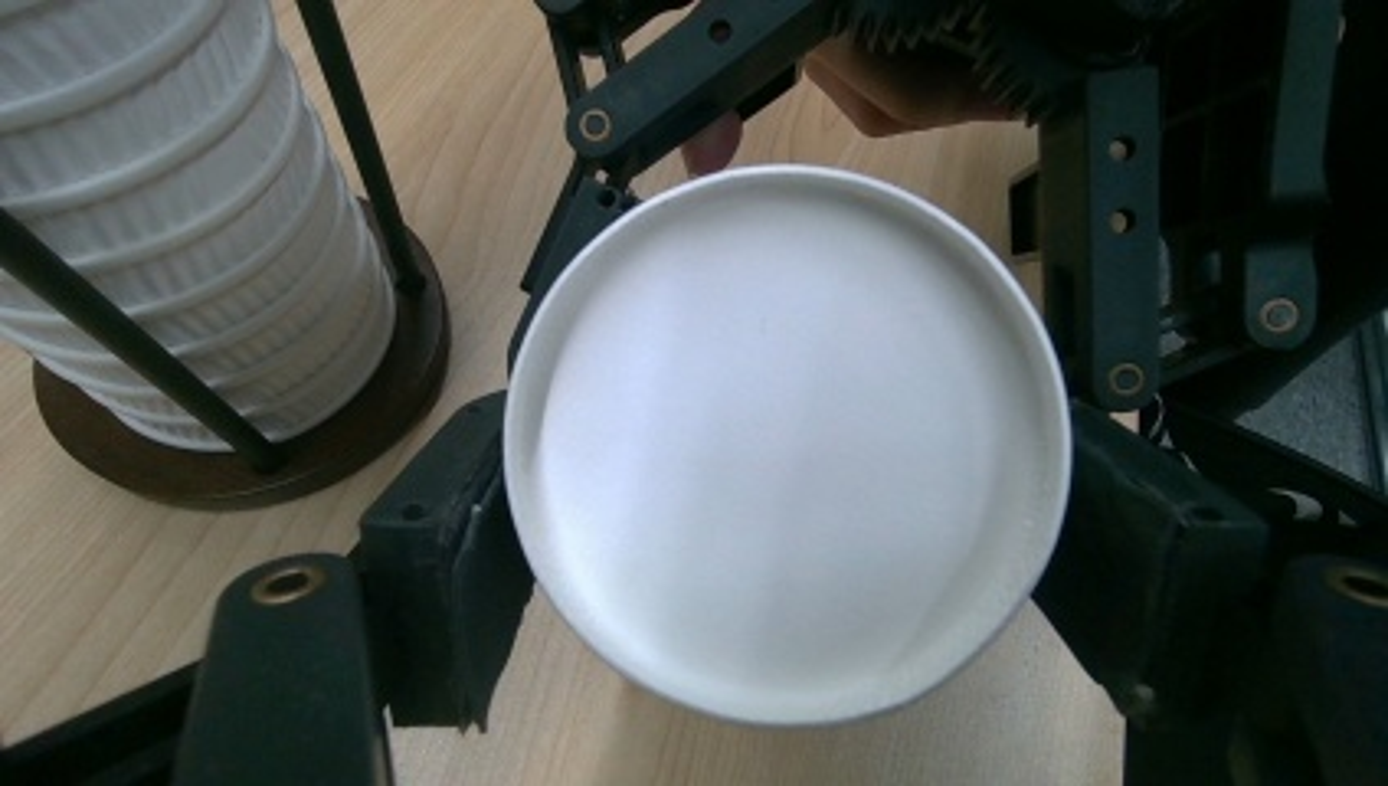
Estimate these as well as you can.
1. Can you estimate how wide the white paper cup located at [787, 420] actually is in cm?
5.6 cm
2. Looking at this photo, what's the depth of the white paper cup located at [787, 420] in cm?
7.5 cm
